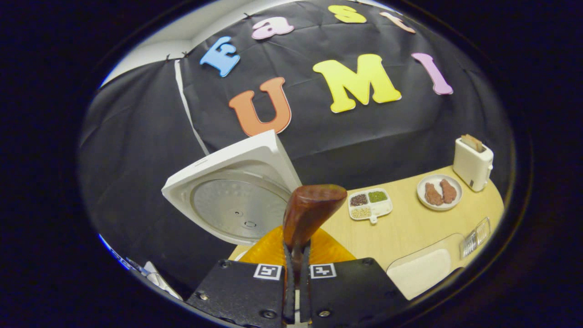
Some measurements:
What's the z-distance of the wooden spoon @ <309, 211> from the camera? A rough figure will do. Don't use digits.
Eight centimetres.
How far does the camera sit from the spot at pixel <365, 103>? A rough figure will do. Don't use digits.
Fifty-five centimetres.
Of the spot at pixel <266, 258> and the spot at pixel <365, 122>, which has the smaller depth?
The spot at pixel <266, 258>.
